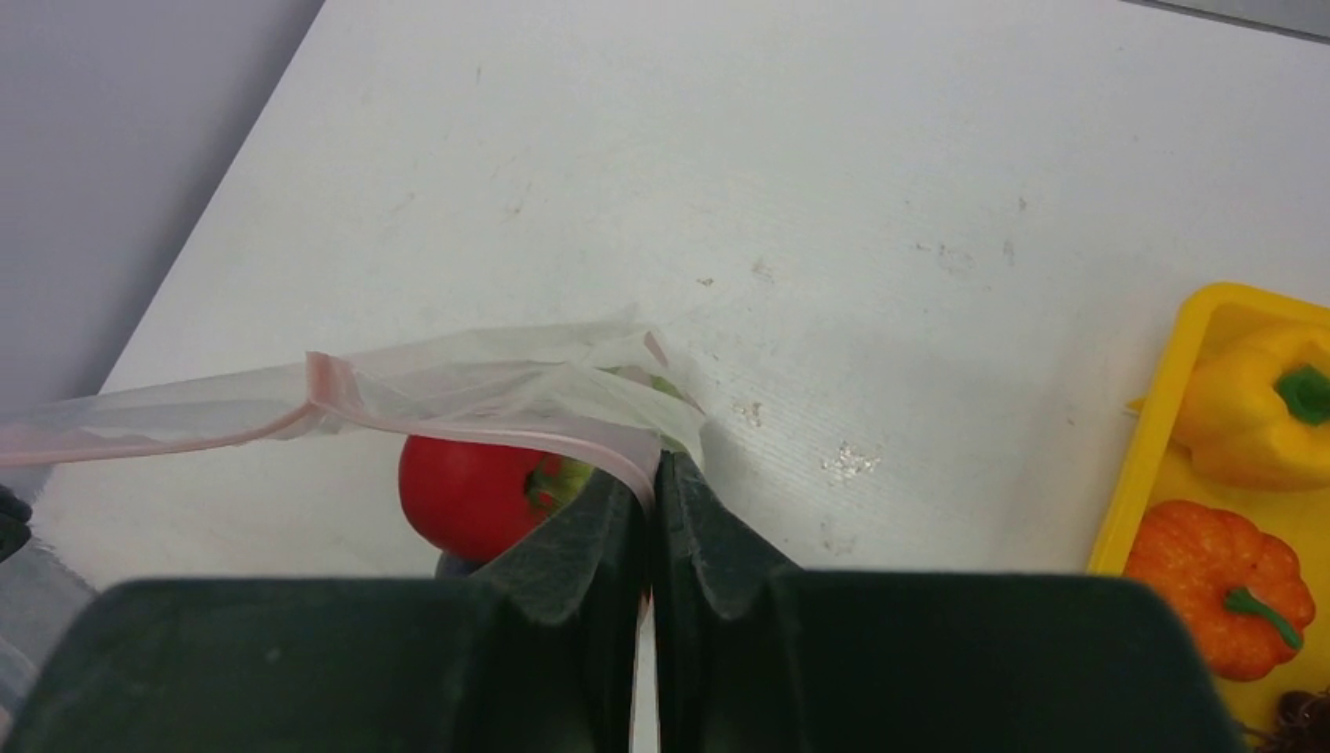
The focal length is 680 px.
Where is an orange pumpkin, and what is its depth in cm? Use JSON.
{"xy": [1216, 565], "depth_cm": 31.5}
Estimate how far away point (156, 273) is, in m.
0.60
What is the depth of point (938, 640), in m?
0.03
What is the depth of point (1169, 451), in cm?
37.2
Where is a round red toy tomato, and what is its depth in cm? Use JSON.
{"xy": [482, 493], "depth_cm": 23.2}
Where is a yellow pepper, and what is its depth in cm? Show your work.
Pixel: (1253, 414)
Opposite edges: (1251, 333), (1251, 488)
Span in the image = 488 - 333 = 155 px
True span ≈ 7.5 cm
Distance = focal length * true span / span in the image = 680 * 7.5 / 155 = 32.9 cm
